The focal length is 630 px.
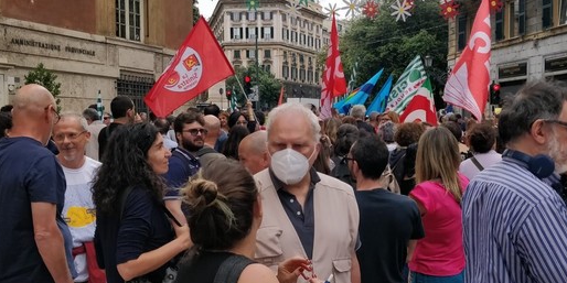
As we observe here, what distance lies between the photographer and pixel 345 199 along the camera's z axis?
3.14m

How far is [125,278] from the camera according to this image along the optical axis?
2961mm

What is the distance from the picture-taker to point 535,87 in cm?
254

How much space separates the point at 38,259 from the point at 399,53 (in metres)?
43.2

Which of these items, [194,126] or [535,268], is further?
[194,126]

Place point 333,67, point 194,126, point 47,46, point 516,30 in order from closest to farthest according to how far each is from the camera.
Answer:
point 194,126
point 333,67
point 47,46
point 516,30

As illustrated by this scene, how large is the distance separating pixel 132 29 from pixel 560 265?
71.3 ft

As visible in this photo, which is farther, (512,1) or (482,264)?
(512,1)

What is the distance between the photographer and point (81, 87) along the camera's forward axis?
63.7 ft

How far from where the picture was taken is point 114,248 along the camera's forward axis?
313 centimetres

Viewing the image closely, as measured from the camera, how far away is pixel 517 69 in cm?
2991

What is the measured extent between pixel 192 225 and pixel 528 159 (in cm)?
132

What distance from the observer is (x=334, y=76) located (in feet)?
46.7

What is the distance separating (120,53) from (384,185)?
58.8 ft

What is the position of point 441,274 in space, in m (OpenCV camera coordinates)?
(1.10, 0.93, 4.34)

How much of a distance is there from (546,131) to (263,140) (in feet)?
7.84

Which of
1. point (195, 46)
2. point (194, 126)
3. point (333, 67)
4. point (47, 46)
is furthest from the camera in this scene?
point (47, 46)

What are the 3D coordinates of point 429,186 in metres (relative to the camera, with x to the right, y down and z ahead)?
(1.03, 0.32, 4.41)

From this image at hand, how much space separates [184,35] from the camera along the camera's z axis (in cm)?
2591

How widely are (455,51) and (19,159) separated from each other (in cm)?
3504

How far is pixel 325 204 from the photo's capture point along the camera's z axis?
3.07 meters

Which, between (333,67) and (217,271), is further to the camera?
(333,67)

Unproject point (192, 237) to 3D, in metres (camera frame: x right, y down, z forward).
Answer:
(-0.30, 0.32, 2.07)
